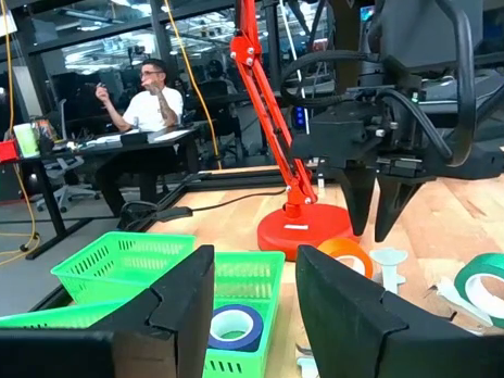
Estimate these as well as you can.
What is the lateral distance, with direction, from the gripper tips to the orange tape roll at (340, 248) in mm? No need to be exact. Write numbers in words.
One hundred seventeen millimetres to the right.

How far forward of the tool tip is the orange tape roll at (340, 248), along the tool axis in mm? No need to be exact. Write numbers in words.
Two hundred forty-two millimetres.

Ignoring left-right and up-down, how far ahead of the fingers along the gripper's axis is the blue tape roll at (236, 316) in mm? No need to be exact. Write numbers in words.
One hundred ninety-six millimetres.

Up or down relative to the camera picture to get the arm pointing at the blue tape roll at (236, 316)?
Down.

